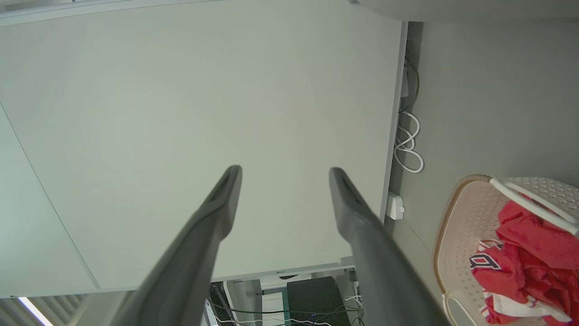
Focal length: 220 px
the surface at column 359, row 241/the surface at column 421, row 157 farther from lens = surface at column 421, row 157
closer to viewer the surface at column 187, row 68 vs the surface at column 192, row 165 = surface at column 187, row 68
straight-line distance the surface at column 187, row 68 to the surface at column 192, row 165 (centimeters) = 29
